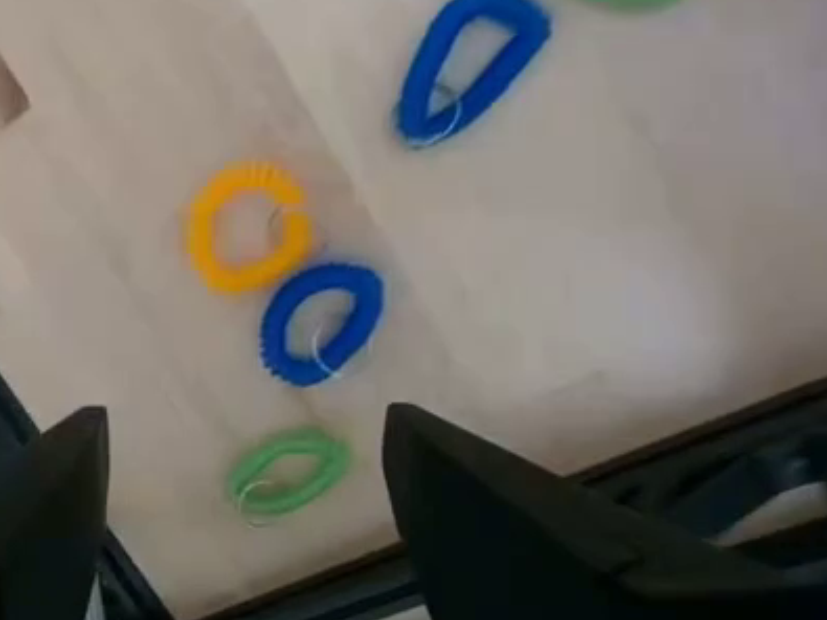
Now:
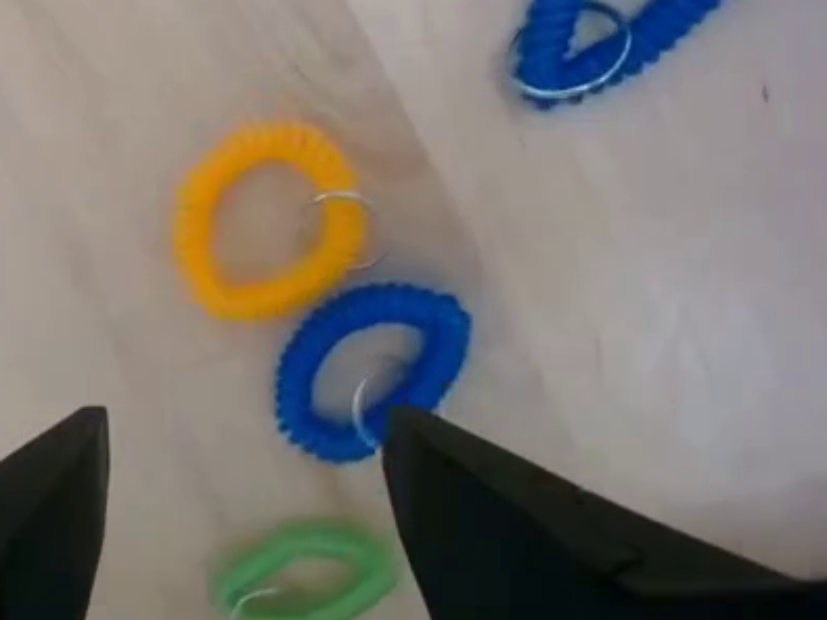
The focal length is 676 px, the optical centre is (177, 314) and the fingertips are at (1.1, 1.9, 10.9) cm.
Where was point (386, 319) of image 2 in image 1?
[330, 287]
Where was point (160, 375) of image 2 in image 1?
[177, 336]
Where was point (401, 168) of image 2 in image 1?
[333, 190]
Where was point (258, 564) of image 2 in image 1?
[255, 463]
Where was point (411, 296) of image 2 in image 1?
[344, 271]
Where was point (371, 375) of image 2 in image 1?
[323, 324]
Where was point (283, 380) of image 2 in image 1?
[265, 332]
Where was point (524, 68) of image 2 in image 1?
[402, 125]
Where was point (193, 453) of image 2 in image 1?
[202, 389]
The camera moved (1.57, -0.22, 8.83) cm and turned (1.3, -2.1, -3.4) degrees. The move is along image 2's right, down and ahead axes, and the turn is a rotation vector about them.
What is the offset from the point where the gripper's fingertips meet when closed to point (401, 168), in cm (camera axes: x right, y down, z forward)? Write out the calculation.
Match in image 1: (333, 190)
Lens distortion: small
Without the rotation = (333, 190) rotated by (-1.3, 2.1, 3.4) degrees = (365, 215)
Shift in y = 215 − 168 = 47 px
Pixels from centre = 215 − 314 = -99 px
Depth = (focal length × move down − pixels from centre × move ahead) ÷ shift = (676 × (-0.22) − (-99) × 8.83) ÷ 47 = (-148.72 − (-874.17)) ÷ 47 = 725.45 ÷ 47 = 15.4 cm
Right of the camera = (x − centre x) × depth ÷ focal length = (401 − 177) × 15.4 ÷ 676 = 5.1 cm
Down from the camera = (y − centre y) × depth ÷ focal length = (168 − 314) × 15.4 ÷ 676 = -3.3 cm
Offset = (right, down, depth) − fingertips = (5.1, -3.3, 15.4) − (1.1, 1.9, 10.9) = (4.0, -5.2, 4.5) cm
Would the fingertips close on that exact spot? no
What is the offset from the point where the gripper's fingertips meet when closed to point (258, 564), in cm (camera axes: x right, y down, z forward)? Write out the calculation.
Match in image 1: (255, 463)
Lens distortion: small
Without the rotation = (255, 463) rotated by (-1.3, 2.1, 3.4) degrees = (271, 485)
Shift in y = 485 − 564 = -79 px
Pixels from centre = 485 − 314 = 171 px
Depth = (focal length × move down − pixels from centre × move ahead) ÷ shift = (676 × (-0.22) − 171 × 8.83) ÷ (-79) = (-148.72 − 1509.93) ÷ (-79) = -1658.65 ÷ (-79) = 21.0 cm
Right of the camera = (x − centre x) × depth ÷ focal length = (258 − 177) × 21.0 ÷ 676 = 2.5 cm
Down from the camera = (y − centre y) × depth ÷ focal length = (564 − 314) × 21.0 ÷ 676 = 7.8 cm
Offset = (right, down, depth) − fingertips = (2.5, 7.8, 21.0) − (1.1, 1.9, 10.9) = (1.4, 5.9, 10.1) cm
Would the fingertips close on that exact spot? no
